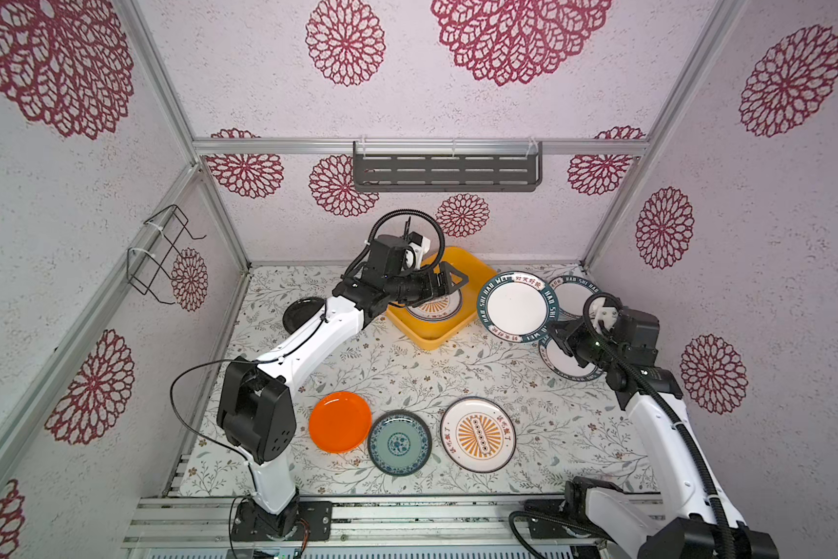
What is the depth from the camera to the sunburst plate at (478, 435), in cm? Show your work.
Edge pixels: (439, 435), (516, 435)
Physical span ≈ 18.0 cm
Span in pixels = 516 - 439 = 77 px
Focal length ≈ 360 px
Depth = focal length * physical span / span in pixels = 360 * 18.0 / 77 = 84.2 cm
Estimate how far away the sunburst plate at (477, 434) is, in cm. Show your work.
Edge pixels: (477, 397), (477, 472)
Physical span ≈ 17.1 cm
Span in pixels = 472 - 397 = 75 px
Depth = focal length * physical span / span in pixels = 360 * 17.1 / 75 = 82.1 cm
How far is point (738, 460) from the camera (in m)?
0.736
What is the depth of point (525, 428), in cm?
88.6
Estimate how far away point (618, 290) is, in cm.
114.5
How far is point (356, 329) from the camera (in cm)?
59.9
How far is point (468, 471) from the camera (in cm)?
80.9
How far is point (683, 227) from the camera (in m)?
0.877
